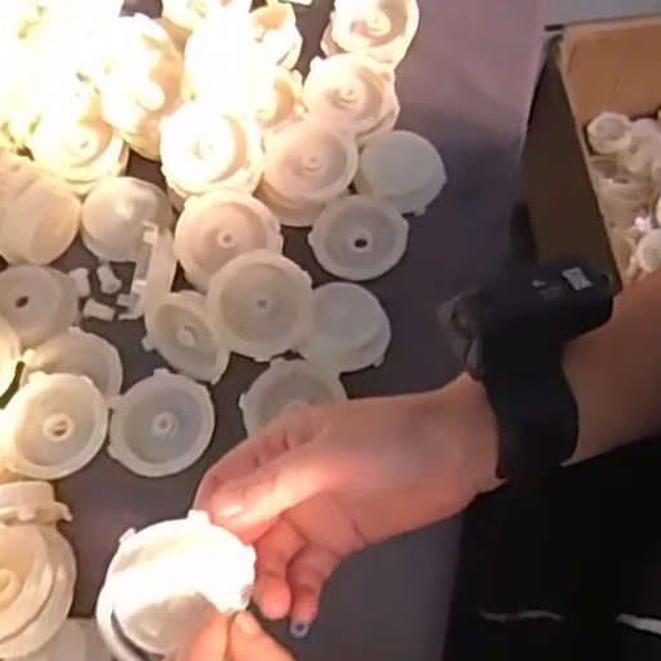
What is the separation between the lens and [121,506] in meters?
0.451

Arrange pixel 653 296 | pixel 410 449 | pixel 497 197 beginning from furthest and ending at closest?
pixel 497 197, pixel 653 296, pixel 410 449

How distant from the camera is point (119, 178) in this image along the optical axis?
515 mm

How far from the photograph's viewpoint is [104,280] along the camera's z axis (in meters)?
0.508

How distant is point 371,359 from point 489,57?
229 mm

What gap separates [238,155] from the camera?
18.94 inches

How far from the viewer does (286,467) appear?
31.7 centimetres

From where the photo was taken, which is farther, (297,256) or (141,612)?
(297,256)

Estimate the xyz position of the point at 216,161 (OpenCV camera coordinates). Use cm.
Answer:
(-6.3, -9.6, 48.1)

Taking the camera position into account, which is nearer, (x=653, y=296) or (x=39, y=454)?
(x=653, y=296)

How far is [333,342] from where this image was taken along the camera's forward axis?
0.455m

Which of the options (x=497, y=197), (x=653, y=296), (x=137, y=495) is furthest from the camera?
(x=497, y=197)

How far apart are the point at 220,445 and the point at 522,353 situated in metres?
0.199

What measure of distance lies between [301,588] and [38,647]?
13.8 centimetres

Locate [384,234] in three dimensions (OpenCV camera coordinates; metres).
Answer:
(0.033, -0.057, 0.495)

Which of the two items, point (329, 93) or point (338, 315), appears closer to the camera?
point (338, 315)

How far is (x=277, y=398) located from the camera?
1.518 feet

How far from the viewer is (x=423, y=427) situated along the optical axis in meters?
0.327

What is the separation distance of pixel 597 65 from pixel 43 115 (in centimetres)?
68.9

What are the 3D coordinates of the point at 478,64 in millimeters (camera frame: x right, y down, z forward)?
(98, -177, 541)

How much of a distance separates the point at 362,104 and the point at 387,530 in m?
0.270

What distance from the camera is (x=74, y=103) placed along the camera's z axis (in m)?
0.530

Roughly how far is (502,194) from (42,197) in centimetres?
26.8
